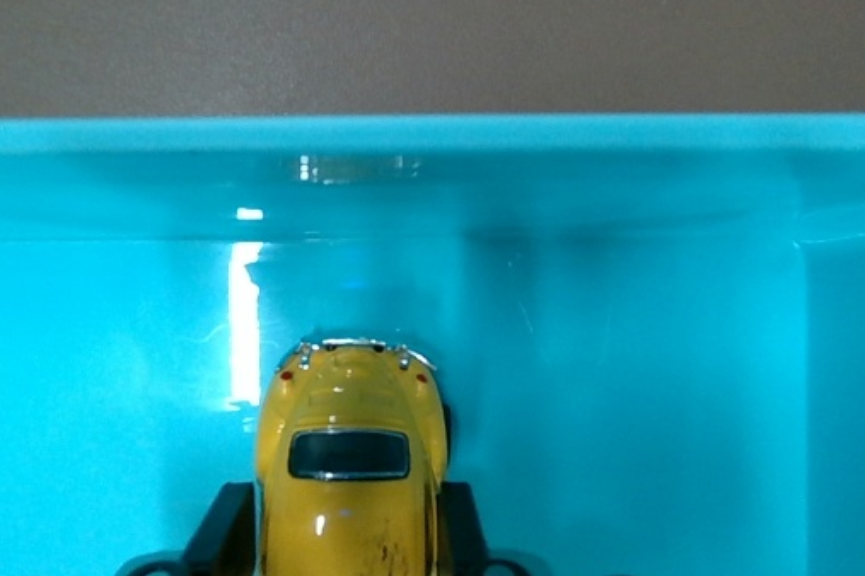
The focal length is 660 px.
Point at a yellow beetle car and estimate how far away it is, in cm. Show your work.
Position in the image: (350, 430)
Edges: (261, 504), (435, 505)
Span in pixels = √((435 - 261)² + (505 - 504)²) = 174 px
Real span ≈ 3.8 cm
Depth = focal length × real span / span in pixels = 660 × 3.8 / 174 = 14.4 cm
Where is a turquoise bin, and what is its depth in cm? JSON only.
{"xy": [667, 311], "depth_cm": 17.4}
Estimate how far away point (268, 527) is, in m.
0.140
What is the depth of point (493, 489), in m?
0.175
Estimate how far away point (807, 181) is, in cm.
10.0
